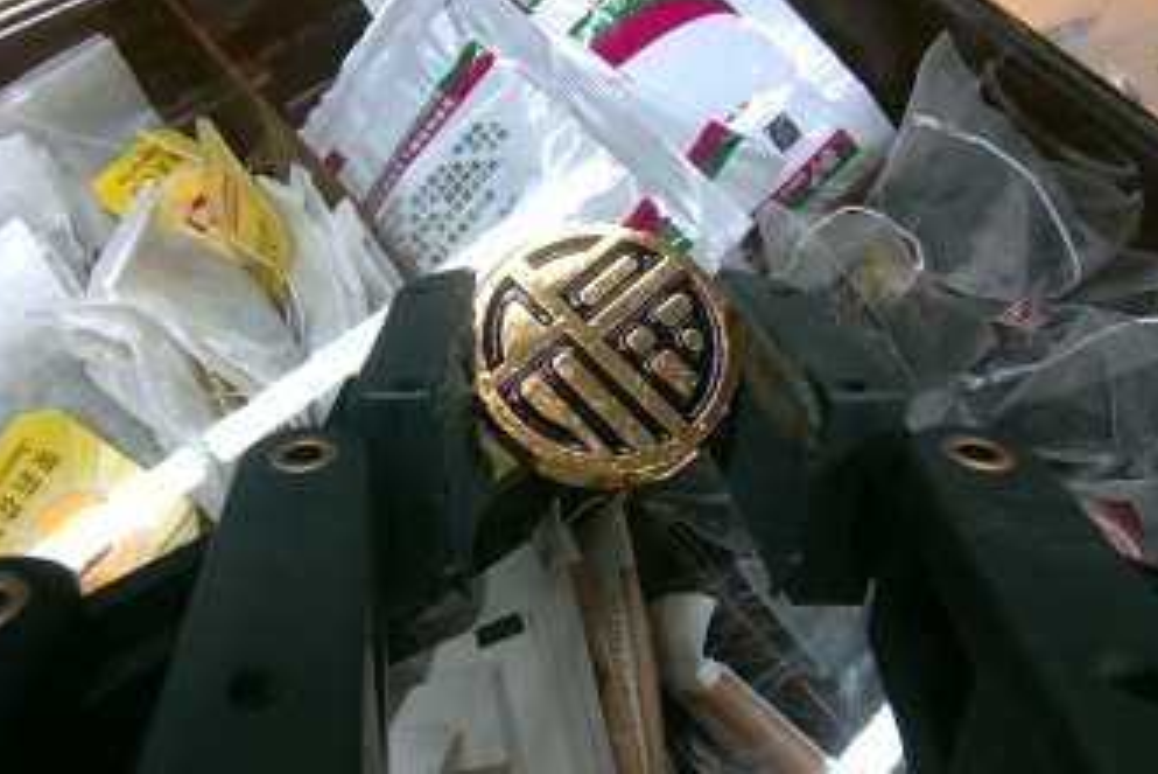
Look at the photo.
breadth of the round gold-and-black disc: 3cm
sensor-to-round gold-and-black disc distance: 9cm
